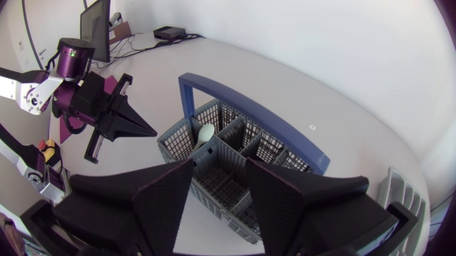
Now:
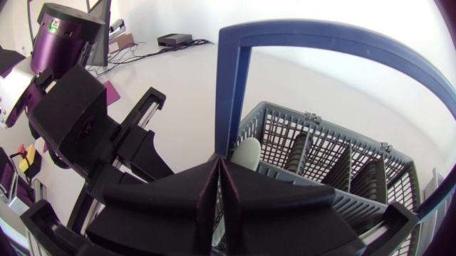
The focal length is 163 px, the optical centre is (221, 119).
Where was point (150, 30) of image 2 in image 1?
[146, 22]
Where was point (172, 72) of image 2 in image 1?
[167, 68]
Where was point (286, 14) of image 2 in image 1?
[268, 16]
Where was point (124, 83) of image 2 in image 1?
hidden
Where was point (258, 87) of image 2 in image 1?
[236, 84]
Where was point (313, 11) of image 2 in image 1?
[292, 14]
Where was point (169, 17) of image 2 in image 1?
[163, 10]
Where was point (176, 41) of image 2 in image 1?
[171, 36]
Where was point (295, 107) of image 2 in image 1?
[263, 102]
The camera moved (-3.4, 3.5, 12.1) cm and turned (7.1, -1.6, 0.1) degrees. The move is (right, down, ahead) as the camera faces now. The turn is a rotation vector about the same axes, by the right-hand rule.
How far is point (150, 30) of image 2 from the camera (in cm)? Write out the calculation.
Match in image 1: (146, 22)
Lens distortion: too large to triangulate
Estimated depth ≈ 122.3 cm
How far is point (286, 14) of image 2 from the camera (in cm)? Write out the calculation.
Match in image 1: (268, 16)
Lens distortion: too large to triangulate
Estimated depth ≈ 47.6 cm
